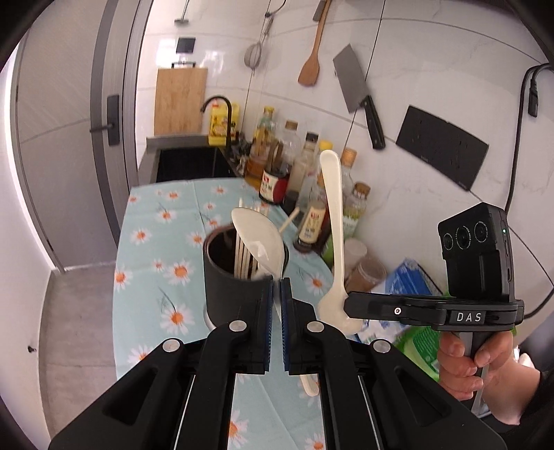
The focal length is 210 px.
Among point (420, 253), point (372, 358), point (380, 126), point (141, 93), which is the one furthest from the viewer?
point (141, 93)

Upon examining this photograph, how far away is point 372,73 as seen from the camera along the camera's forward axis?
34.6 cm

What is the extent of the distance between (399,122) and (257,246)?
390mm

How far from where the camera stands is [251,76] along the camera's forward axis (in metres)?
0.910

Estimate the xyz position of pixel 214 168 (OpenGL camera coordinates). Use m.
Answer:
(-0.352, 0.347, -1.102)

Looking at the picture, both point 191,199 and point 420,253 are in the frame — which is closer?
point 420,253

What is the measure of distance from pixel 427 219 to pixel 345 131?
28.9 centimetres

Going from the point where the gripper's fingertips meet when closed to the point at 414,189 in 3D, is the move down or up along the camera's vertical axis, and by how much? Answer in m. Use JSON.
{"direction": "up", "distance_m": 0.114}

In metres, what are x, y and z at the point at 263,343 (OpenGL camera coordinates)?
(-0.006, -0.041, -0.072)

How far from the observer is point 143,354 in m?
0.249

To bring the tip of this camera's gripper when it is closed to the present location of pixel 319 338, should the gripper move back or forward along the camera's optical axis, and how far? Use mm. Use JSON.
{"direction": "back", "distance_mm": 59}

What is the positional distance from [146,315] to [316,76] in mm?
717

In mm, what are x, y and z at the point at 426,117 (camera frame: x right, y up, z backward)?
(264, 204, -272)

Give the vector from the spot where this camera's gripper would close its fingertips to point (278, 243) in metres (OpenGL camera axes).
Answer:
(0.000, 0.027, -0.006)

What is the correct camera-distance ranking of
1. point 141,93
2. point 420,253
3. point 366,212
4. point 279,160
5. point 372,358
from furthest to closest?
point 141,93
point 279,160
point 366,212
point 420,253
point 372,358

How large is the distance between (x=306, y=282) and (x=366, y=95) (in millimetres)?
433

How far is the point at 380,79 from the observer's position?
33.6 centimetres

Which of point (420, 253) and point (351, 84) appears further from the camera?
point (351, 84)

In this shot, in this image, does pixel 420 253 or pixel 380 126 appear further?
pixel 380 126

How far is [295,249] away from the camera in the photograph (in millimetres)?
524

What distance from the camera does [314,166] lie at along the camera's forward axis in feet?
1.721

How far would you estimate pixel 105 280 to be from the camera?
1149mm

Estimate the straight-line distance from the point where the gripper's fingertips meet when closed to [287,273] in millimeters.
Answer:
332

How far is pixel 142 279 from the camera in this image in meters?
0.357

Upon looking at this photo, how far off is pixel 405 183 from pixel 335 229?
0.958ft

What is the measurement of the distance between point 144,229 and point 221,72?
0.890 metres

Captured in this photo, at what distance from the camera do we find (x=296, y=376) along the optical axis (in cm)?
28.4
